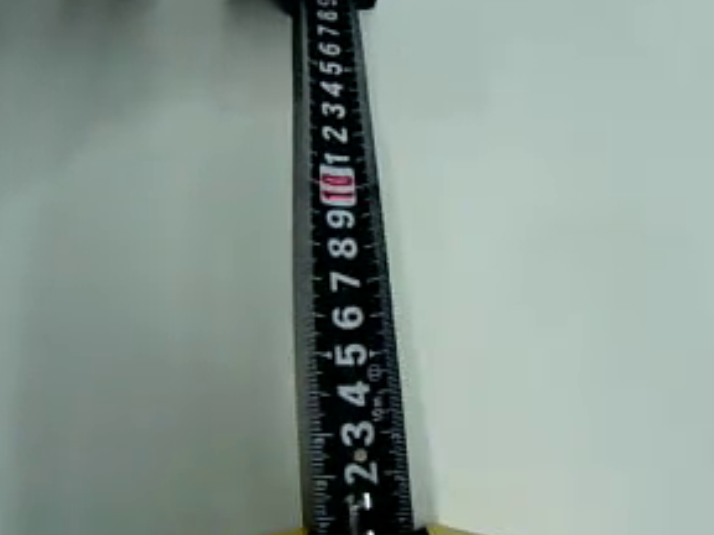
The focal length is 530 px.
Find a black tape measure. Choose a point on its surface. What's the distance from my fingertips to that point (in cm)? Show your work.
Where the fingertips would meet: pixel (362, 523), depth ≈ 12.5 cm
Black tape measure: pixel (348, 370), depth ≈ 12.2 cm
Forward = object depth - fingertip depth = 12.2 - 12.5 = -0.3 cm
Right of the fingertips ≈ -0.4 cm
Down from the fingertips ≈ -4.1 cm
Total distance = √(forward² + right² + down²) = √((-0.3)² + (-0.4)² + (-4.1)²) = 4.1 cm
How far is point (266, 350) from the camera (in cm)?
14.4
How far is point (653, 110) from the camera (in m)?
0.173
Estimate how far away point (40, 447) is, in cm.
13.4
